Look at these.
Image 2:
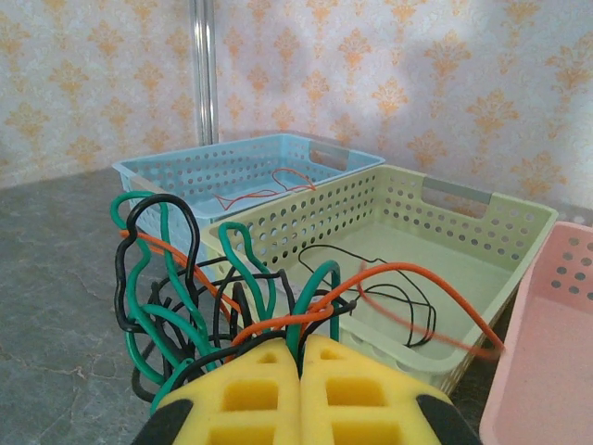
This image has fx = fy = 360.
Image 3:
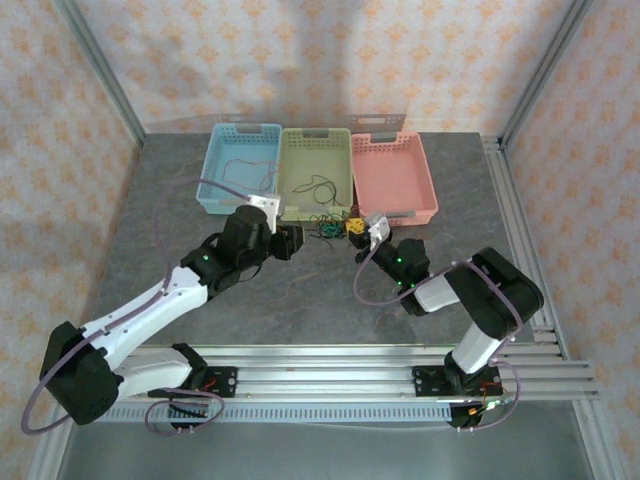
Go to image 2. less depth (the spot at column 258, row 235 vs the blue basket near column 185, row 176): the spot at column 258, row 235
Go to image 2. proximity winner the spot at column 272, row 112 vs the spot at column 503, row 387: the spot at column 503, row 387
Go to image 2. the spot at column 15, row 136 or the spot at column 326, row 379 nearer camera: the spot at column 326, row 379
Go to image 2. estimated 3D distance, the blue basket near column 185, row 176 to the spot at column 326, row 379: 47.5 centimetres
